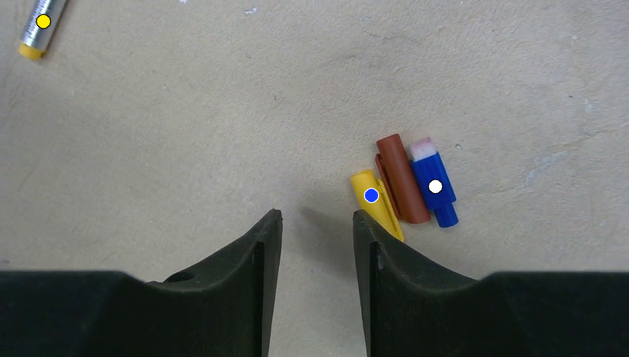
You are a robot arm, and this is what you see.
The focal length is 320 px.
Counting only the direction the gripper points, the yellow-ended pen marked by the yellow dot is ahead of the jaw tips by 9.5 cm.
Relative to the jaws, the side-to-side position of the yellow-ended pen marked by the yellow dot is 14.9 cm left.
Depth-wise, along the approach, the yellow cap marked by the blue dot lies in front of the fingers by 0.8 cm.
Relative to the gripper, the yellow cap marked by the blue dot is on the right.
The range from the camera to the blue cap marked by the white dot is 14.1 cm.
